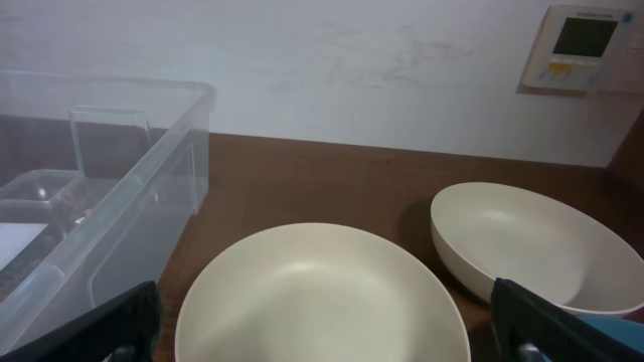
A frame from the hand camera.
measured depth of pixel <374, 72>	56.1 cm.
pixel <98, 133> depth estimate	42.8 cm.
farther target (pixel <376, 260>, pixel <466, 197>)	Pixel <466, 197>.
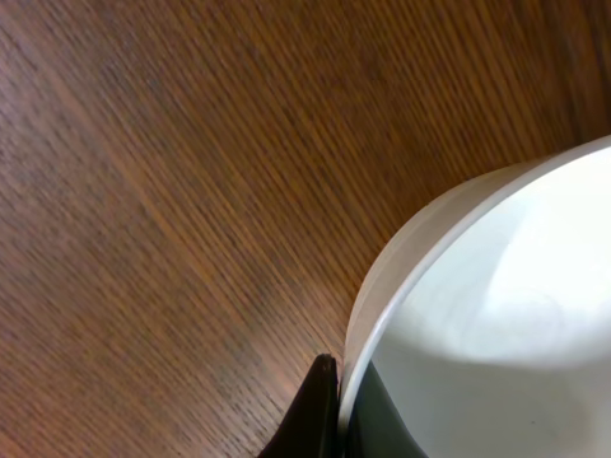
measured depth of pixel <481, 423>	11.7 cm.
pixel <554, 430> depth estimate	11.6 cm.
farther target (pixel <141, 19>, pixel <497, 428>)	Pixel <497, 428>.
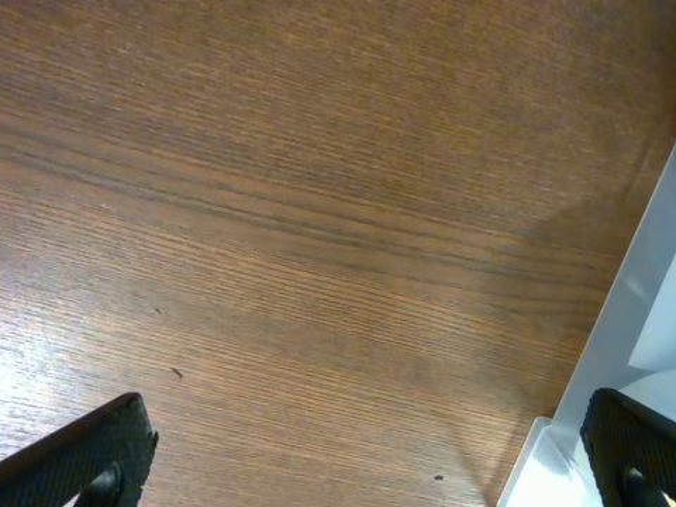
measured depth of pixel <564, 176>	19.7 cm.
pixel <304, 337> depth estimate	21.8 cm.
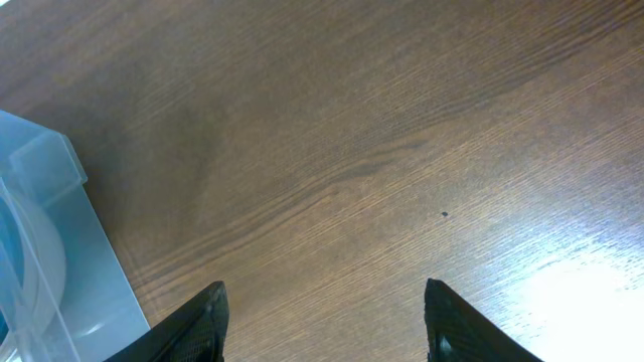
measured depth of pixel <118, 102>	37.7 cm.
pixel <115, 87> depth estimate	37.9 cm.
